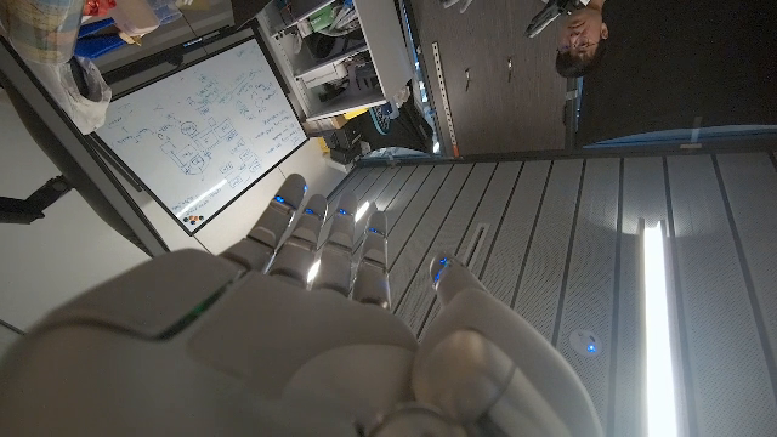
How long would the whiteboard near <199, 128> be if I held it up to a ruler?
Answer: Measured end to end, the whiteboard near <199, 128> is approximately 1.11 metres.
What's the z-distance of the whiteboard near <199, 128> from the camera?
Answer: The depth at the whiteboard near <199, 128> is 1.71 metres.
